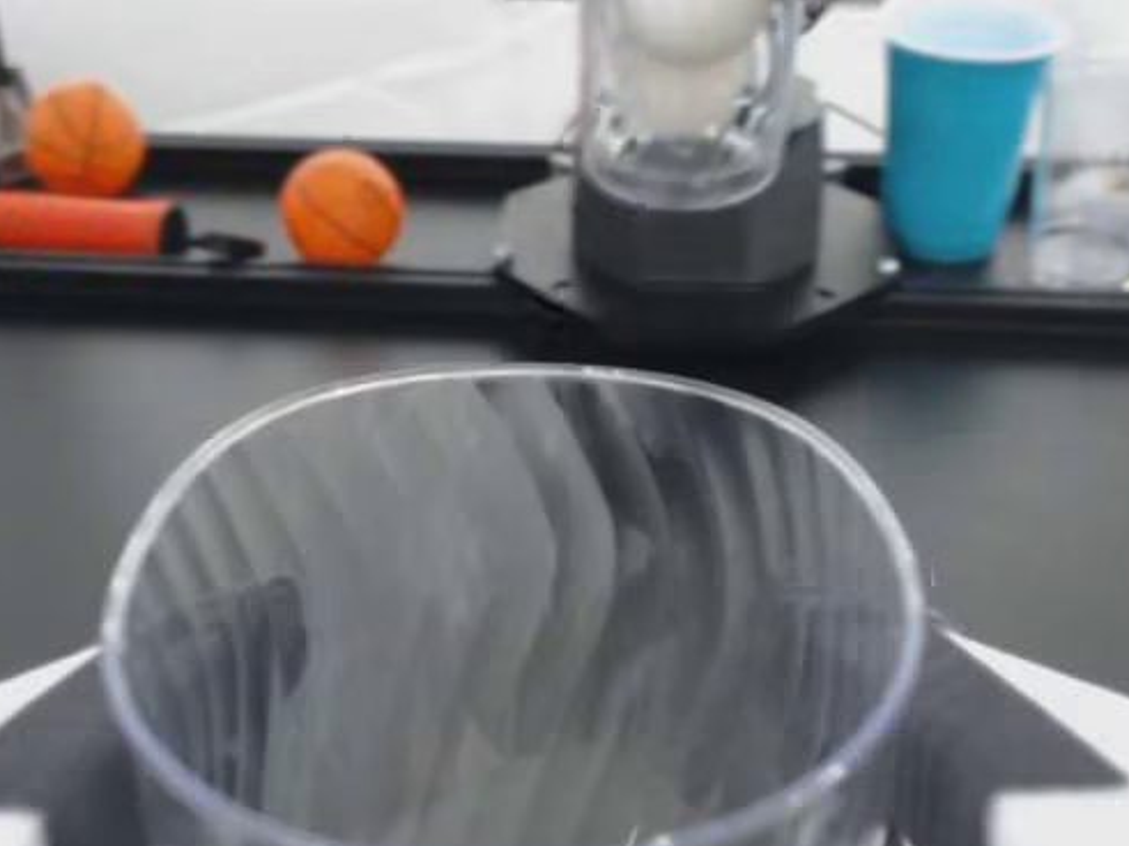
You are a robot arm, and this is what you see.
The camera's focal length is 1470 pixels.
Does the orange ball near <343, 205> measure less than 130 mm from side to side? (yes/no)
Yes.
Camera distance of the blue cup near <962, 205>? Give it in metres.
0.752 m.
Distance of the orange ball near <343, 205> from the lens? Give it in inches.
29.3 in.
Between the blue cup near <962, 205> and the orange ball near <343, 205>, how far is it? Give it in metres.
0.316 m.
